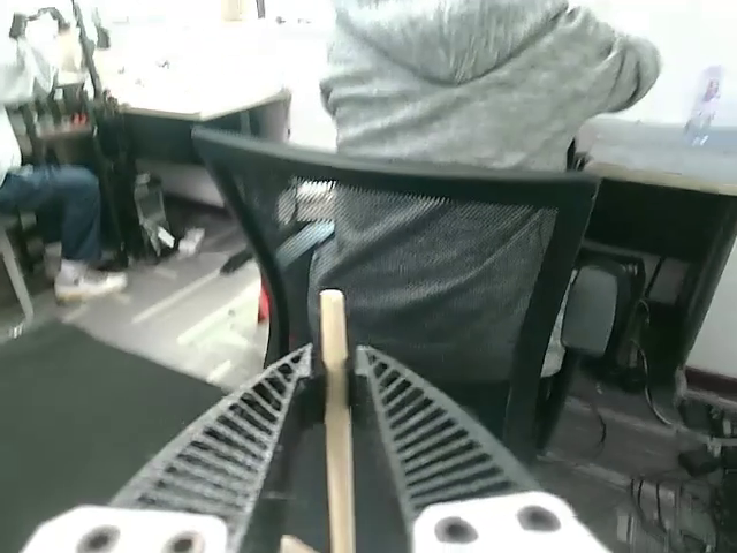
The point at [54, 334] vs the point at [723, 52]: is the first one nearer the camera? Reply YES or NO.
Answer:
YES.
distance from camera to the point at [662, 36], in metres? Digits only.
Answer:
1.29
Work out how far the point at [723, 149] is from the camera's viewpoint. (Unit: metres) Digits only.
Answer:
1.17
